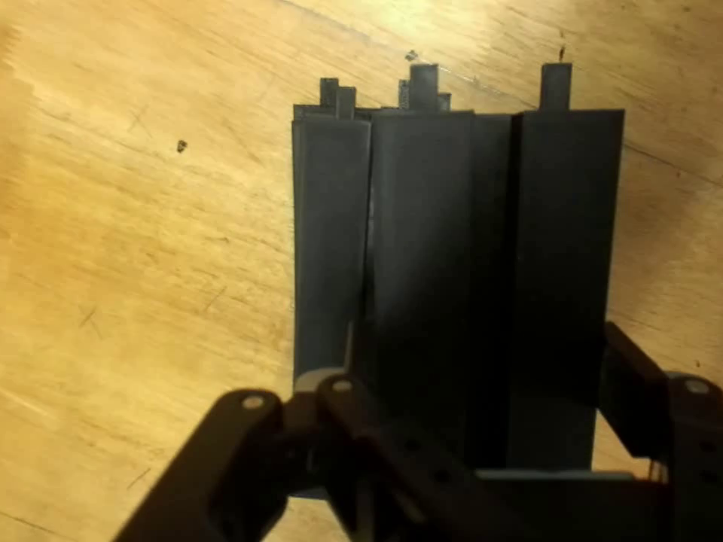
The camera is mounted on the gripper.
whats closer to the camera point (x=169, y=470) or point (x=218, y=269)
Answer in a sentence.
Answer: When point (x=169, y=470) and point (x=218, y=269) are compared by distance to the camera, the closer is point (x=169, y=470).
How far are point (x=459, y=209) and point (x=507, y=43) from each other? A rough figure will do. Answer in a sentence.
Answer: The direct distance between point (x=459, y=209) and point (x=507, y=43) works out to 14 cm.
Give me the depth of point (x=318, y=407). A rough figure will do. Tell me briefly.
Answer: From the lens, point (x=318, y=407) is about 12 cm away.
What distance separates point (x=169, y=470) from point (x=99, y=144)? A rough figure will do. Tell me briefly.
Answer: The Euclidean distance from point (x=169, y=470) to point (x=99, y=144) measures 21 cm.
Give me the range from the camera to point (x=459, y=209). A rough figure will do. Tell me briefly.
Answer: Point (x=459, y=209) has a depth from the camera of 14 cm.
Can you tell how far point (x=99, y=144) is from the camera? A rough figure will do. Tell me briefly.
Answer: Point (x=99, y=144) sits 26 cm from the camera.
How far away from the viewer does point (x=99, y=288) sit? A rough figure will do. Answer in a sentence.
Answer: By my estimate, point (x=99, y=288) is 28 cm from the camera.
